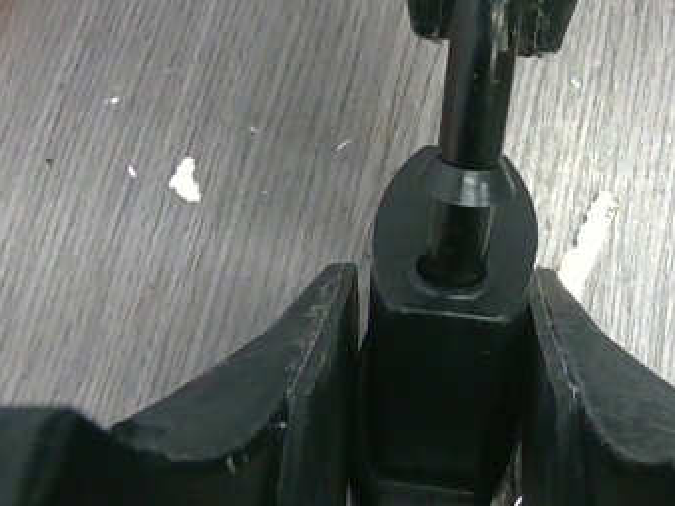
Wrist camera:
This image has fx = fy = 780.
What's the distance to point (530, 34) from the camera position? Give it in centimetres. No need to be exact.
10

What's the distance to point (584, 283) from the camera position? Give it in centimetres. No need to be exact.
18

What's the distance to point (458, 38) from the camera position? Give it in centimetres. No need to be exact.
9

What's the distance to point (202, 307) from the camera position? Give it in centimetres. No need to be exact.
18

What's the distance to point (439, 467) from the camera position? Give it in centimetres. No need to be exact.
11

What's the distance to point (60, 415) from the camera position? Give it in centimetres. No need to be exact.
4

